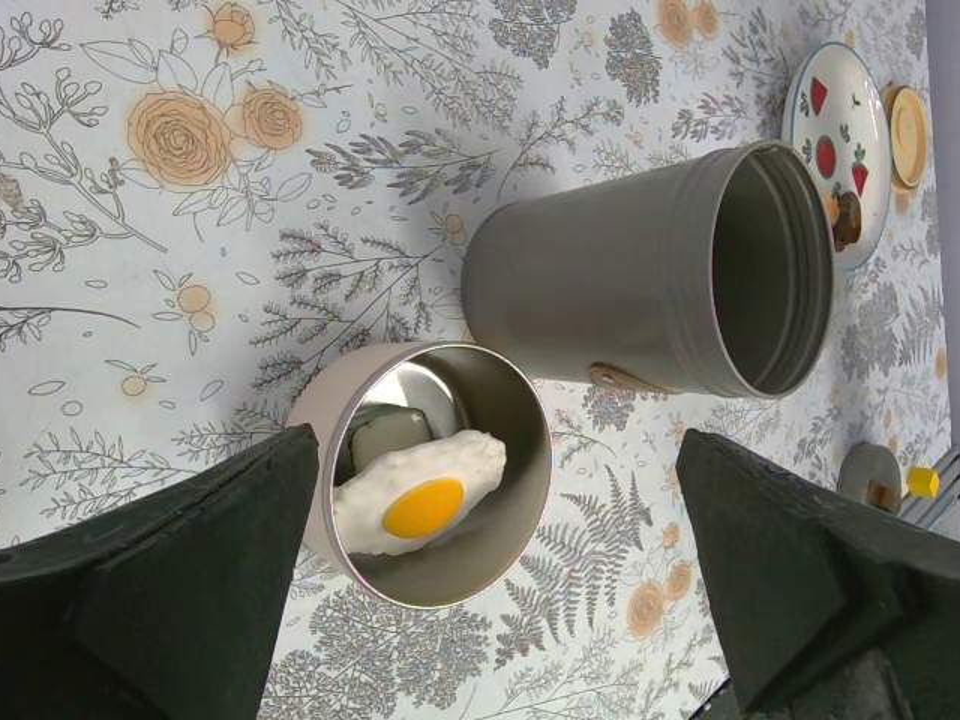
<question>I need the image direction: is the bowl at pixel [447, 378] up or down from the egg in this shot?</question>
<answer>Up.</answer>
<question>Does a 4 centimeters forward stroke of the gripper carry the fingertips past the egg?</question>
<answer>No.</answer>
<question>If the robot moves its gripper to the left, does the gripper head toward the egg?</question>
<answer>Yes.</answer>
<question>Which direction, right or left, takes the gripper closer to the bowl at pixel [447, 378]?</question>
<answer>Left.</answer>
